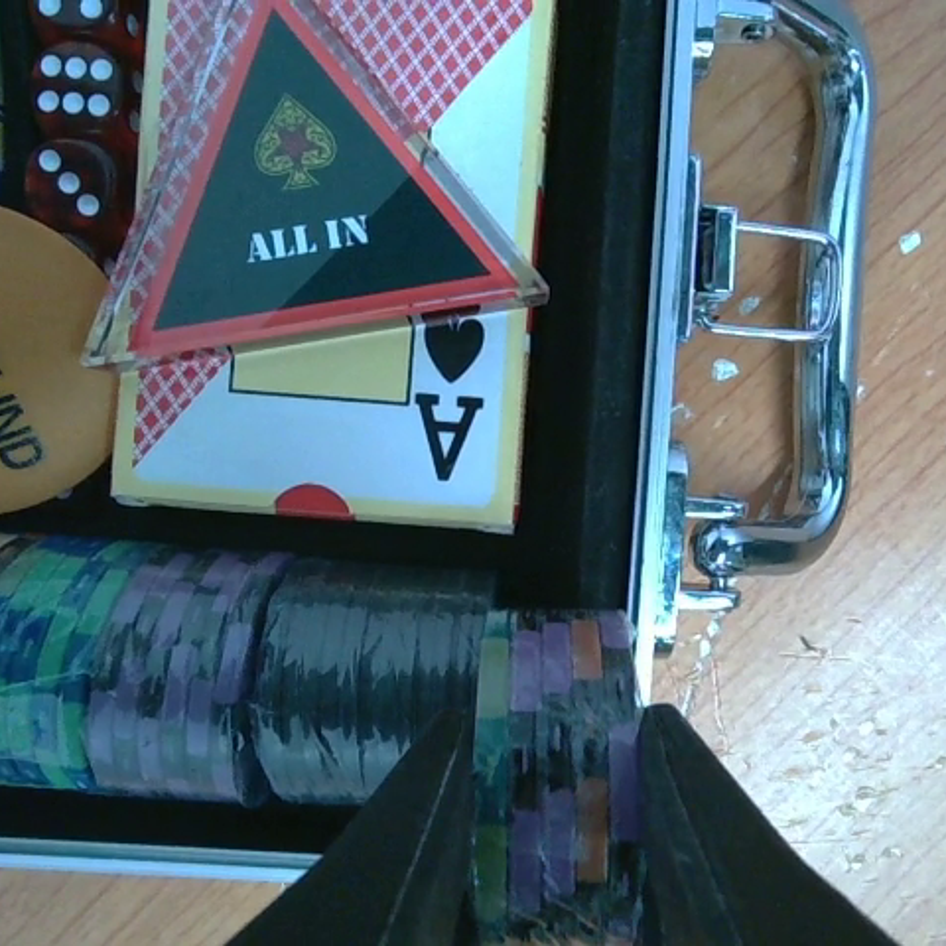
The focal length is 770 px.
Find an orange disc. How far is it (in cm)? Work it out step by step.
Position in the image: (16, 418)
Edge pixels: (19, 215), (19, 507)
Apparent span = 507 - 215 = 292 px
True span ≈ 4.6 cm
Distance from the camera = focal length * true span / apparent span = 770 * 4.6 / 292 = 12.1 cm
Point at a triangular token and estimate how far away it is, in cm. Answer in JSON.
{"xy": [324, 217], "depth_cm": 11.7}
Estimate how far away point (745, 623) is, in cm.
15.3
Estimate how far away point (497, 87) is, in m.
0.121
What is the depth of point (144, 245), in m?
0.117
